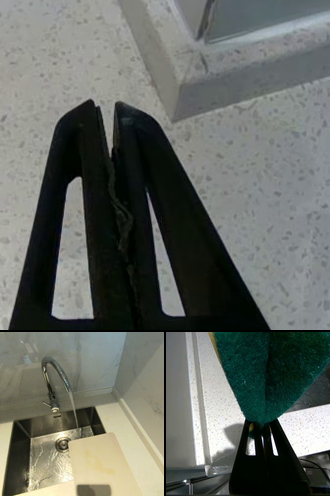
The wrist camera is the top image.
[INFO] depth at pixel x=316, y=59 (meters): 0.38
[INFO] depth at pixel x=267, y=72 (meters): 0.37
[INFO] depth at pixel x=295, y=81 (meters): 0.39
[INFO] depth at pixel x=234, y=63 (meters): 0.35
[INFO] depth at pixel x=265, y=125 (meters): 0.39
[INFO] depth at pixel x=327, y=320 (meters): 0.35
